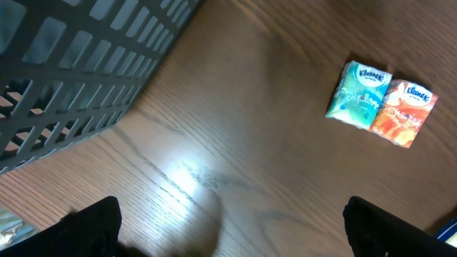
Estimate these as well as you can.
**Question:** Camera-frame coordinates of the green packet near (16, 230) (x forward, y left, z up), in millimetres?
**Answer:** (363, 337, -161)

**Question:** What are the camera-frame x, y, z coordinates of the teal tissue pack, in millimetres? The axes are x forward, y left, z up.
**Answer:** (284, -155, 30)

